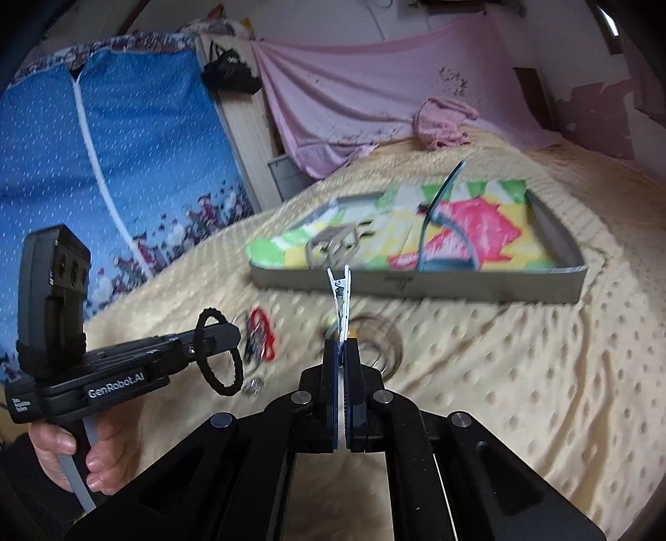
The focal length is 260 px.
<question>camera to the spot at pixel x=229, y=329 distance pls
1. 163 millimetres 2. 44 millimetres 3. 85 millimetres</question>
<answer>1</answer>
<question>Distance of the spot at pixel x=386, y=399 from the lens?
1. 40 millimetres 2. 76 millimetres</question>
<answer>2</answer>
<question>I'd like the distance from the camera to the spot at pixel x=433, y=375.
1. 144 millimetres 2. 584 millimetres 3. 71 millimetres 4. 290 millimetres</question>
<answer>1</answer>
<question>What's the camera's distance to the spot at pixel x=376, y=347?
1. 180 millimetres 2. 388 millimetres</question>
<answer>1</answer>
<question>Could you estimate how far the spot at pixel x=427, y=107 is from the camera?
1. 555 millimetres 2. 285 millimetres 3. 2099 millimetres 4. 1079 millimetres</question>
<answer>4</answer>
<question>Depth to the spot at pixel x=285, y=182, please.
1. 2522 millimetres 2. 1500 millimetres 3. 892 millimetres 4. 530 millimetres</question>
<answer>2</answer>
